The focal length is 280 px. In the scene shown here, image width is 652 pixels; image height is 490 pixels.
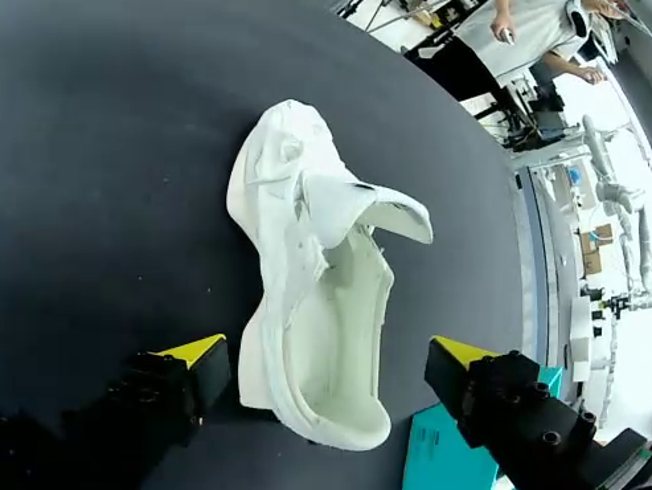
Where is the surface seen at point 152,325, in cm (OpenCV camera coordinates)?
(-13.5, 6.4, 18.2)

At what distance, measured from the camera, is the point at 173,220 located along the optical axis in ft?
0.677

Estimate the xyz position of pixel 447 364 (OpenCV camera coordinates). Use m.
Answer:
(0.041, 0.041, 0.082)

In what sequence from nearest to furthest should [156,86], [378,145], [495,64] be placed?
[156,86] → [378,145] → [495,64]

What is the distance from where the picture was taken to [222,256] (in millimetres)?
226

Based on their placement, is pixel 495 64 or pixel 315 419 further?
pixel 495 64

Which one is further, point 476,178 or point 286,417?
point 476,178

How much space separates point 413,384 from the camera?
1.063 ft

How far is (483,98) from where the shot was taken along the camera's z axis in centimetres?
330.7

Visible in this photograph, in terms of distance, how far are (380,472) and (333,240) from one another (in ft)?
1.111

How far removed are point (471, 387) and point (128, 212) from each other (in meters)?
0.243

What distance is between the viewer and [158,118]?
0.677 feet

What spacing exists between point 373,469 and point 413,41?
3331 mm

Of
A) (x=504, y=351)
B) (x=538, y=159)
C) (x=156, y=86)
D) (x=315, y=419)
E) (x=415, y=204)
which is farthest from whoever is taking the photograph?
(x=538, y=159)

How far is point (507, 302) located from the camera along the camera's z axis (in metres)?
0.536

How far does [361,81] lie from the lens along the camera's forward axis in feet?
1.246

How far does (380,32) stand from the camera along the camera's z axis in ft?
6.438

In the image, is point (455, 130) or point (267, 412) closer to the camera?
point (267, 412)

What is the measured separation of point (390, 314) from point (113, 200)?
311 mm

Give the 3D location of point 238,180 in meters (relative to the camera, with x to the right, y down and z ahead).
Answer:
(-0.075, -0.054, 0.227)

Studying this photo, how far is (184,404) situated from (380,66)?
0.530 metres

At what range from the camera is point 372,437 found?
0.142 m

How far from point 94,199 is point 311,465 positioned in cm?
32.4
